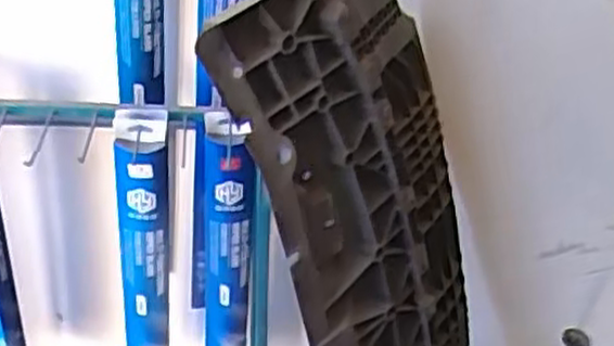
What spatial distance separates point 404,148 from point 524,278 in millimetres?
471

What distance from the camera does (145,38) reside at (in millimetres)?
1091

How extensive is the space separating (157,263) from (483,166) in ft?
2.007

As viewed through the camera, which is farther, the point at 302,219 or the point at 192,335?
the point at 192,335

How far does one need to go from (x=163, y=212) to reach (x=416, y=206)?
357 mm

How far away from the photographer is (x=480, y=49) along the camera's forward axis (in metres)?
1.359

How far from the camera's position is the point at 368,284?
1160 mm

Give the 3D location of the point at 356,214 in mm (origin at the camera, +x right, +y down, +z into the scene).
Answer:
(64, 54, 1109)

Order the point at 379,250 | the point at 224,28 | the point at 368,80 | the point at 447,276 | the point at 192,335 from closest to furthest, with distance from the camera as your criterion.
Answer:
1. the point at 224,28
2. the point at 368,80
3. the point at 379,250
4. the point at 447,276
5. the point at 192,335

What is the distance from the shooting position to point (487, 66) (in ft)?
4.500

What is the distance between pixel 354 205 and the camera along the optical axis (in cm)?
110.2

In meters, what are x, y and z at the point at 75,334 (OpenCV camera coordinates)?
(-0.415, 0.290, 1.491)

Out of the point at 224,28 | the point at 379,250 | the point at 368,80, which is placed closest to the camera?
the point at 224,28

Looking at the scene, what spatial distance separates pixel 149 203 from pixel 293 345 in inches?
21.88

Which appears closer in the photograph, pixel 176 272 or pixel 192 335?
pixel 176 272

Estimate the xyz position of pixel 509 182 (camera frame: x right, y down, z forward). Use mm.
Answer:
(342, 17, 1448)

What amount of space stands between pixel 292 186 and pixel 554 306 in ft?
2.289

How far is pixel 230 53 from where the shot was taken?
34.36 inches

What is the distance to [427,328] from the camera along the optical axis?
1.289 meters

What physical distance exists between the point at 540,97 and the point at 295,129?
552mm

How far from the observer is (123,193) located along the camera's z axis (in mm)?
1046

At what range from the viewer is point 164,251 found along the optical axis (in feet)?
3.667

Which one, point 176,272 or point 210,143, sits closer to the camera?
point 210,143
